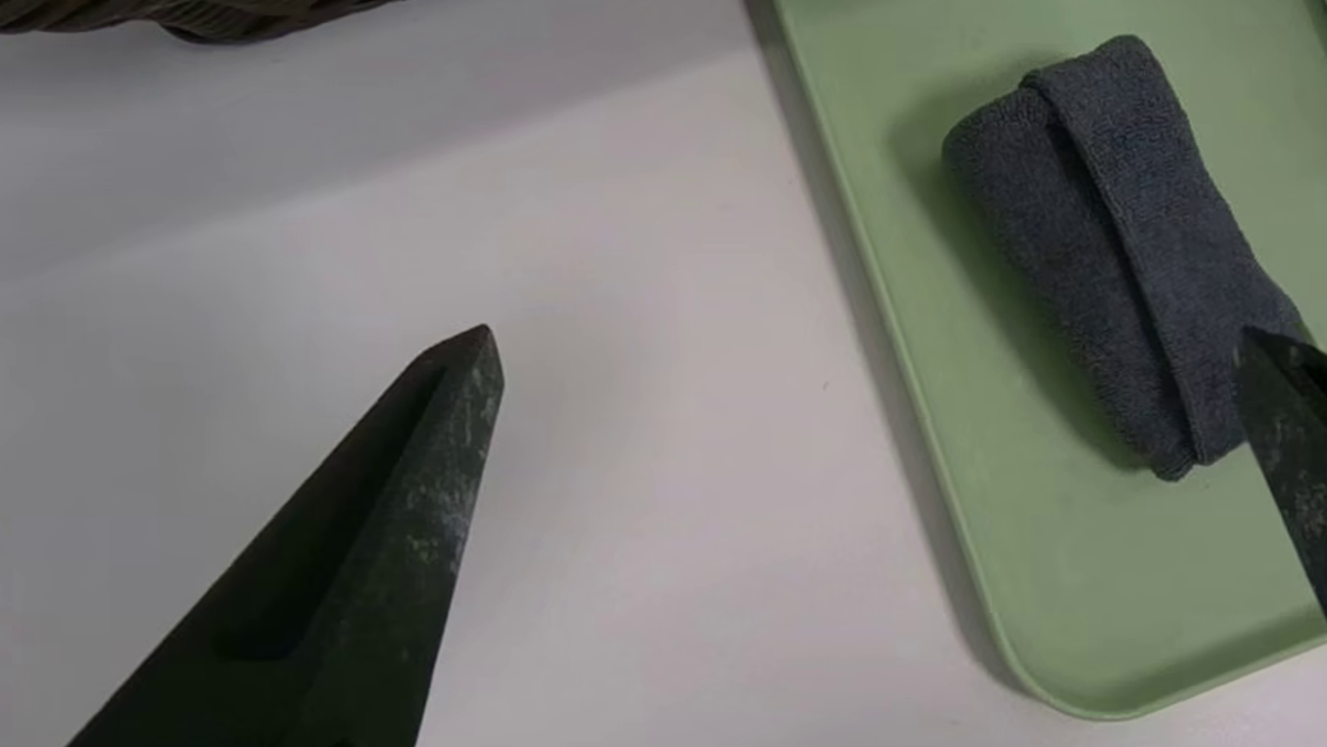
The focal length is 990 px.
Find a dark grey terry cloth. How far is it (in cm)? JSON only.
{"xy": [1073, 156], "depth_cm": 26.4}
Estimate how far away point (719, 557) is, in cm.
28.7
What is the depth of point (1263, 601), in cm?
29.7
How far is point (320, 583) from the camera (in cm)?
8.2
